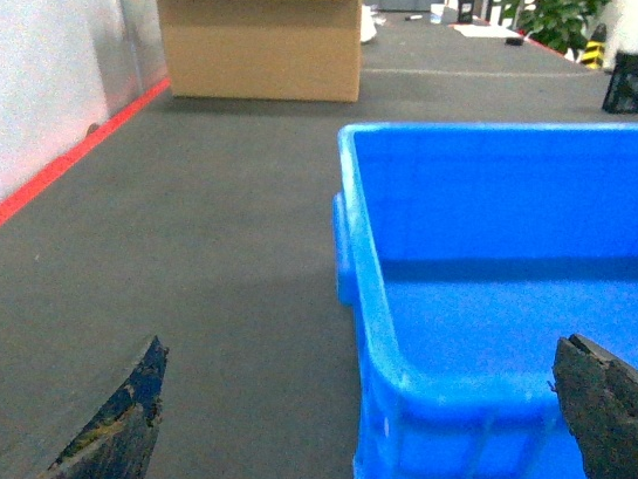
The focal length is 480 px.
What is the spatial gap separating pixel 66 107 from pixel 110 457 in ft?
3.092

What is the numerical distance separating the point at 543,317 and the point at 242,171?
0.513 meters

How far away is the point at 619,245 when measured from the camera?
537 mm

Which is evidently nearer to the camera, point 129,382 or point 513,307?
point 129,382

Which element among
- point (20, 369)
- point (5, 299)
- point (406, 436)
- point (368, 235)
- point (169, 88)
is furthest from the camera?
point (169, 88)

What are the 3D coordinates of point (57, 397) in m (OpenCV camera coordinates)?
(-0.221, 0.134, 0.397)

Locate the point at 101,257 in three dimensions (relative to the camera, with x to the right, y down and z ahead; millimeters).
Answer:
(-265, 22, 577)

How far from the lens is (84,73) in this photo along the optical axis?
3.037 ft

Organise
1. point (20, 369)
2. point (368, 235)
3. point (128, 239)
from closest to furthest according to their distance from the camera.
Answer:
point (368, 235), point (20, 369), point (128, 239)

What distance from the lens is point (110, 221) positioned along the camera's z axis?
653mm

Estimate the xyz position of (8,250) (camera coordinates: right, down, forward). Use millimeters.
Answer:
(-388, 13, 592)

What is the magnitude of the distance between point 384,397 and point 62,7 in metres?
0.941

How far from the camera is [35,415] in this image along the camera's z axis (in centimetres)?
38.2

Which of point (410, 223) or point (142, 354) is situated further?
point (410, 223)

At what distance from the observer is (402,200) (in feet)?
1.637

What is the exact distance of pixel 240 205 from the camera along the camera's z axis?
0.692m

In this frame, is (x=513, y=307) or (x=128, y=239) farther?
(x=128, y=239)

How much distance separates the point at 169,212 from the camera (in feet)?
2.217

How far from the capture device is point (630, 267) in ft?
1.739

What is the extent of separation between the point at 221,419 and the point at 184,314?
14.2 centimetres

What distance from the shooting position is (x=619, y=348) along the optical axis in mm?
442

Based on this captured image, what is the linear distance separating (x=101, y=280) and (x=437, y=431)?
1.447ft

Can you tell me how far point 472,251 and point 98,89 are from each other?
0.828 meters
